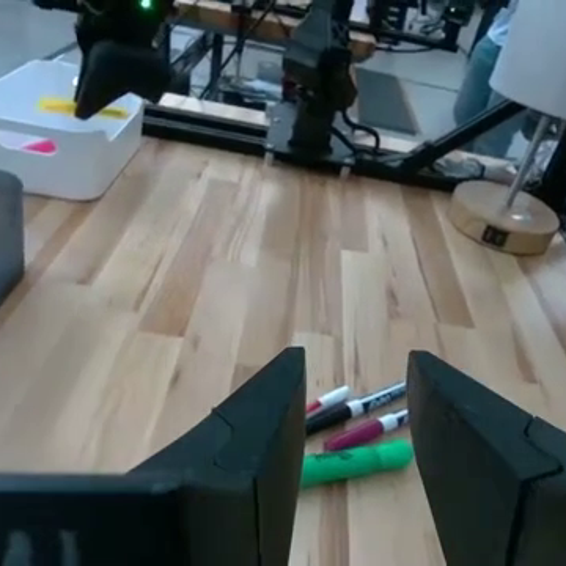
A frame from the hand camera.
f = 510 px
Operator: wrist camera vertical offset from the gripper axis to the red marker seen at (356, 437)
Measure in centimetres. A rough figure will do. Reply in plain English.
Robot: Moving 17 cm down aligns it.
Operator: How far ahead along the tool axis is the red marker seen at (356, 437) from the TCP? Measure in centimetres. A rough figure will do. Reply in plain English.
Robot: Something like 20 cm.
